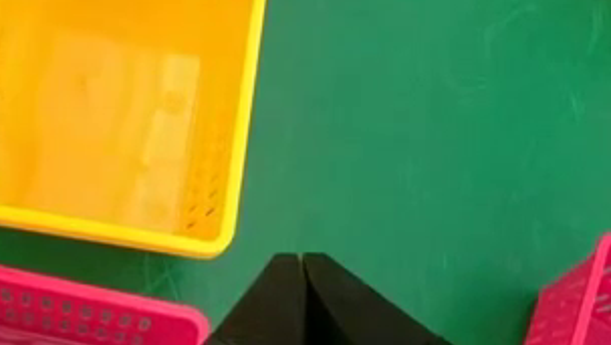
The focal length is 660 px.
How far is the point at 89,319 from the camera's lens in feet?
0.738

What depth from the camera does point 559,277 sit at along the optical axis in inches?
11.85

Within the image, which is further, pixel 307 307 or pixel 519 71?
pixel 519 71

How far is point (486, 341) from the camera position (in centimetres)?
30.7

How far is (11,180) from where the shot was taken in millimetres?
260

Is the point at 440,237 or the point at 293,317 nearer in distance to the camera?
the point at 293,317

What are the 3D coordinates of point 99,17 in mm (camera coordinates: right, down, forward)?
(-97, -73, 295)

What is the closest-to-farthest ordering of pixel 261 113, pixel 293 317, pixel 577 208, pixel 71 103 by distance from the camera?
pixel 293 317, pixel 71 103, pixel 261 113, pixel 577 208

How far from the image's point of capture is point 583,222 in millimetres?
342

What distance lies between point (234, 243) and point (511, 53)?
0.613 feet

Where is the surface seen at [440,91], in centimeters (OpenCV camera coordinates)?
(6.8, -4.2, 34.3)

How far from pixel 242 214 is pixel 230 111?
0.063m

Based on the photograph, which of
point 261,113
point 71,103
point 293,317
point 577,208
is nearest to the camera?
point 293,317

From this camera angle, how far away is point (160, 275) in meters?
0.273

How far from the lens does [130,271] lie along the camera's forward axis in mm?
270

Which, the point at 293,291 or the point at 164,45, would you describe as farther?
the point at 164,45

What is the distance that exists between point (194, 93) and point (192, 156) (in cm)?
3.1

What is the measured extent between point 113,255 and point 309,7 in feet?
0.527

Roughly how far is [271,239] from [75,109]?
10.4 cm

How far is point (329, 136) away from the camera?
317mm

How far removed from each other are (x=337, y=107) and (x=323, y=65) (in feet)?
0.077

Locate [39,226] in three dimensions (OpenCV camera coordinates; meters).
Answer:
(-0.087, 0.018, 0.205)

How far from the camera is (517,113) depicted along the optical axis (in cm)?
35.2
